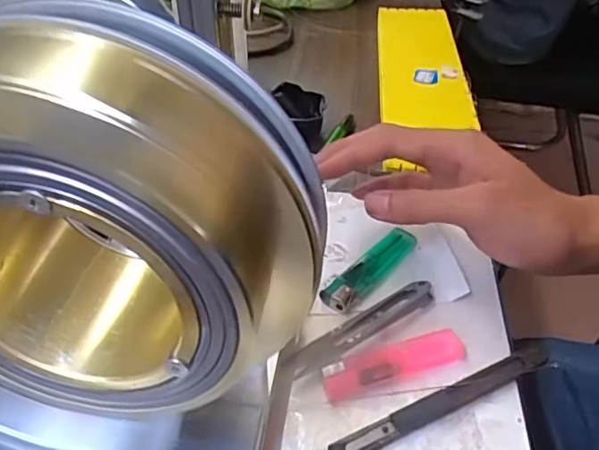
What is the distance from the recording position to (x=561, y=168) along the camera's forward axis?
5.459ft

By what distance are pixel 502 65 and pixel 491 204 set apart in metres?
0.908

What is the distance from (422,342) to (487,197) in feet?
0.282

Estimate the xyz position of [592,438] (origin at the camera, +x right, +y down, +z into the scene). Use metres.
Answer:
(0.199, 0.145, 0.384)

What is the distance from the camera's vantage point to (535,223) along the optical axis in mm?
283

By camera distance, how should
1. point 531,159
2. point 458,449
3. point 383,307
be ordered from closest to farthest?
point 458,449, point 383,307, point 531,159

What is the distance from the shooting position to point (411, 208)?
0.307 metres

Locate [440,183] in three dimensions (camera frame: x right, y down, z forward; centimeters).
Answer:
(7.9, -2.3, 31.5)

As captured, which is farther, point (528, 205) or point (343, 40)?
point (343, 40)

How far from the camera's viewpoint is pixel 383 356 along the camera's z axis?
29.8 centimetres

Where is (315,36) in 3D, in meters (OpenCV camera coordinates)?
(0.019, -0.219, 0.657)

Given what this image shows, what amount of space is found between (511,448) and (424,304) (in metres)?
0.091

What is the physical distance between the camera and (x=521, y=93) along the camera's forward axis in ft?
3.611

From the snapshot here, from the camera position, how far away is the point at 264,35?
2.113 ft

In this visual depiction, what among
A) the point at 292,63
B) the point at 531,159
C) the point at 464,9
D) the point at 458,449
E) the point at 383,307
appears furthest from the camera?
the point at 531,159

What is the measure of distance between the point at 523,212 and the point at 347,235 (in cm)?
14.0

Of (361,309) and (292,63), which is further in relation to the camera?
(292,63)

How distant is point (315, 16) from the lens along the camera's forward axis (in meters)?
0.690

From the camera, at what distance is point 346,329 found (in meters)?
0.316

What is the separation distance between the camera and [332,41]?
65.2cm

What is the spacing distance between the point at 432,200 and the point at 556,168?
1535 mm

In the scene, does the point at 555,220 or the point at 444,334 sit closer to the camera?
the point at 555,220

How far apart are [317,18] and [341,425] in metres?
0.537
